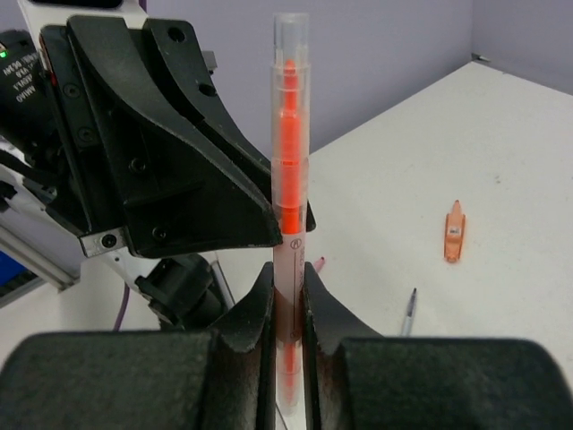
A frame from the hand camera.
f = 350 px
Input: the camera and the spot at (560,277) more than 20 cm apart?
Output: Yes
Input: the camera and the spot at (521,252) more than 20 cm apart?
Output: Yes
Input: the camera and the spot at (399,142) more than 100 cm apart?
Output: No
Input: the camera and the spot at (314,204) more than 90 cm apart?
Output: No
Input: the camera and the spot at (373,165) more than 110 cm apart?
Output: No
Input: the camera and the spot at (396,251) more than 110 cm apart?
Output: No
